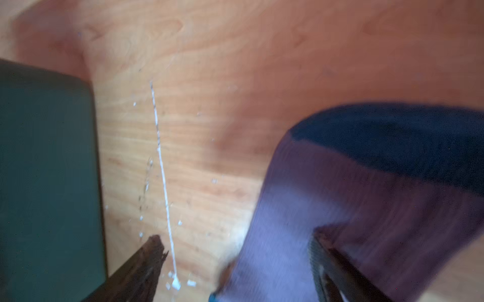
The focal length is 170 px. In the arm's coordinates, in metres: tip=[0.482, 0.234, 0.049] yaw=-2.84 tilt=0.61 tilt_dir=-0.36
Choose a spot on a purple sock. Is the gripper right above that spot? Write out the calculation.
Purple sock: pixel (340, 183)
Going straight down, the gripper lands at: (251, 221)
Gap right in the image ≈ 0.050 m
Gap up in the image ≈ 0.033 m
Image right, in the arm's axes = (cos(yaw), sin(yaw)) = (cos(-2.84), sin(-2.84)) = (-0.955, -0.297)
Image up, in the arm's axes = (-sin(yaw), cos(yaw)) = (0.297, -0.955)
Move = gap right × image right + gap up × image up = 0.050 × (-0.955, -0.297) + 0.033 × (0.297, -0.955) = (-0.038, -0.046) m
Target = tip + move = (0.482, 0.234) + (-0.038, -0.046) = (0.444, 0.188) m
Distance to move = √((-0.038)² + (-0.046)²) = 0.060 m
Lined up (within 0.02 m)? 0.060 ≥ 0.02, so no
